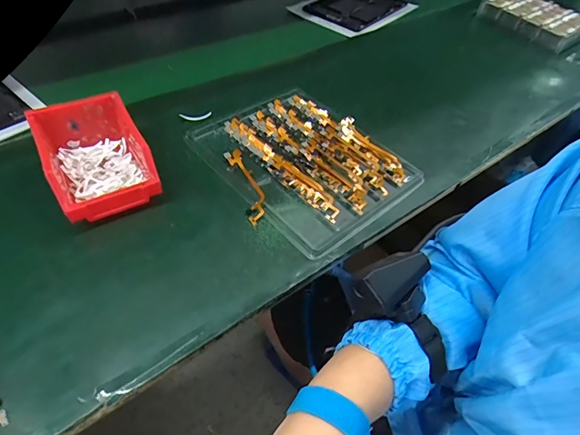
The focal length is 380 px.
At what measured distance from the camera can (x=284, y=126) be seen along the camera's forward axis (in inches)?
23.27

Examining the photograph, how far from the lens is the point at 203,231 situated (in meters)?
0.455

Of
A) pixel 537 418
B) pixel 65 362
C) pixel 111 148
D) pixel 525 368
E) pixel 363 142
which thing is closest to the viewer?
pixel 537 418

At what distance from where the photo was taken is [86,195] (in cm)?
46.6

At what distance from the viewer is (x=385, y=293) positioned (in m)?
0.282

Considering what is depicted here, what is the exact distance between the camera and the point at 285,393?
1.050 metres

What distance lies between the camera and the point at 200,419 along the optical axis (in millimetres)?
991

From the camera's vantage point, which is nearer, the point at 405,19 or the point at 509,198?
the point at 509,198

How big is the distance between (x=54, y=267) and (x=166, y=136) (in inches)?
9.25

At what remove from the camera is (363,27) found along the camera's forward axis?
905 mm

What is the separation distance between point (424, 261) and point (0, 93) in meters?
0.693

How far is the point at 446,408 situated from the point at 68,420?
348 millimetres

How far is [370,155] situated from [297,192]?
0.135 meters

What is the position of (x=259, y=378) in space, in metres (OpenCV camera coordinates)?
(-0.086, 0.449, 1.069)

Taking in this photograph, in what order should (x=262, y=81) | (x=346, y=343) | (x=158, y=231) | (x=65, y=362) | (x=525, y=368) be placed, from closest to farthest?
(x=525, y=368), (x=346, y=343), (x=65, y=362), (x=158, y=231), (x=262, y=81)

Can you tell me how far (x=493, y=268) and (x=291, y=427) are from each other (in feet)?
0.647

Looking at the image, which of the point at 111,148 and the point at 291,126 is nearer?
the point at 111,148

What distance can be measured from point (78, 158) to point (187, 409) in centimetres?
75.3

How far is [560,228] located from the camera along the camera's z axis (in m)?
0.236

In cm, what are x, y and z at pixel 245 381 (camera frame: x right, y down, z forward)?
(-12.2, 44.9, 105.2)

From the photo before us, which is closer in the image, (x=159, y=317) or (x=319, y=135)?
(x=159, y=317)

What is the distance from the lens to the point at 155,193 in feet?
1.502

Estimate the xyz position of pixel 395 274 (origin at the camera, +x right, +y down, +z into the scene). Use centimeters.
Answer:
(8.1, 4.4, 29.6)
